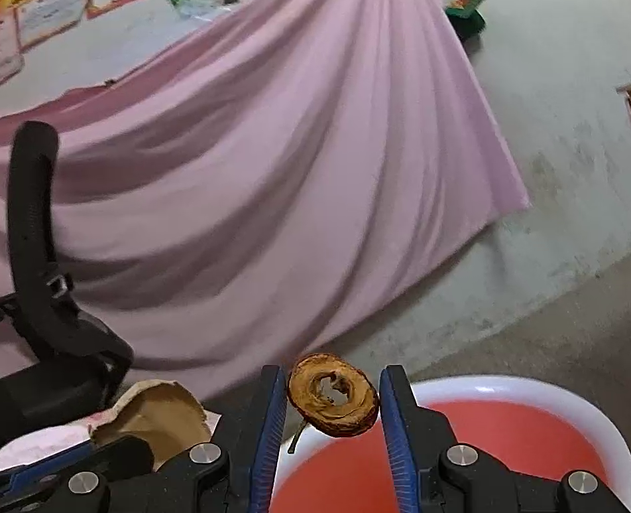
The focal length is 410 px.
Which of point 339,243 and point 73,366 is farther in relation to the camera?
point 339,243

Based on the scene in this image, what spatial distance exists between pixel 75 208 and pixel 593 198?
1.844 meters

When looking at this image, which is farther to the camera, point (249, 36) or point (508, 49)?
point (508, 49)

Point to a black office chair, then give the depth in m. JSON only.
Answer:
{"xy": [44, 320], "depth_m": 0.591}

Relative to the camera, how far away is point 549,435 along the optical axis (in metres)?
0.266

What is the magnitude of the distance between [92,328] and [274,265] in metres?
0.531

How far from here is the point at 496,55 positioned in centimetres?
123.3

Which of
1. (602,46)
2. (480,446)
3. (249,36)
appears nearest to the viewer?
(480,446)

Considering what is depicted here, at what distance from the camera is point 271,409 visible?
0.322 feet

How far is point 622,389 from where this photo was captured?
2.650 feet

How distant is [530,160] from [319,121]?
0.785 metres

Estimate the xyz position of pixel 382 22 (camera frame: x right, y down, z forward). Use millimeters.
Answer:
(202, -720, 1098)

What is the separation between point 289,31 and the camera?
106.7 cm

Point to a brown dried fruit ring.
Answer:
(332,403)

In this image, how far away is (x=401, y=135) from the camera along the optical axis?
1136mm

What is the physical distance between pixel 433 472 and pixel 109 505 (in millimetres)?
69

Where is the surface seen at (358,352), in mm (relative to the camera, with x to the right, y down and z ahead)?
(132, 296, 1239)

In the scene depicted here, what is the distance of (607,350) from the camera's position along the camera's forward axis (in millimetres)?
984

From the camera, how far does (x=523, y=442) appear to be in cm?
28.9
